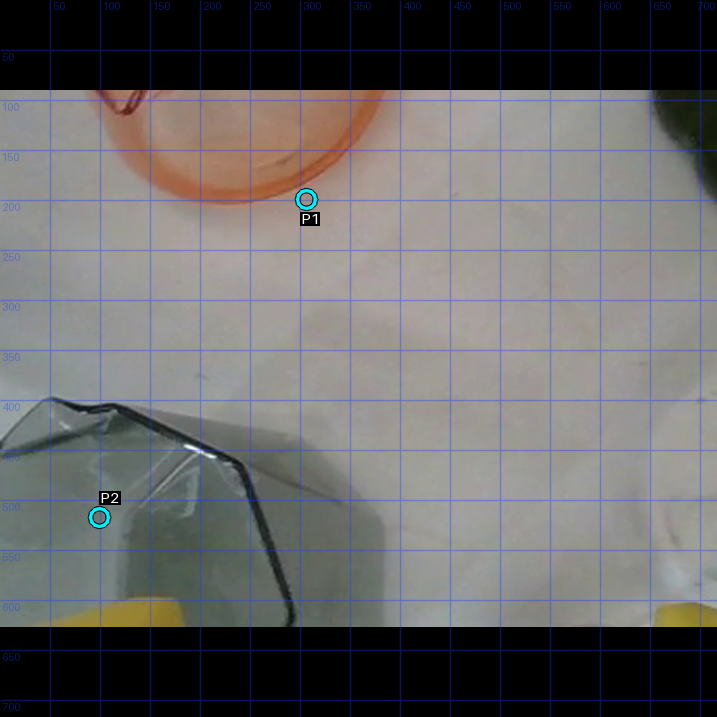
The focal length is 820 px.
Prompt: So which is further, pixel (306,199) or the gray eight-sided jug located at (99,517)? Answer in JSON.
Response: {"result": "pixel (306,199)"}

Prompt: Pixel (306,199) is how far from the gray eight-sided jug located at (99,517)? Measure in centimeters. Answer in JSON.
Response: {"result_cm": 14.7}

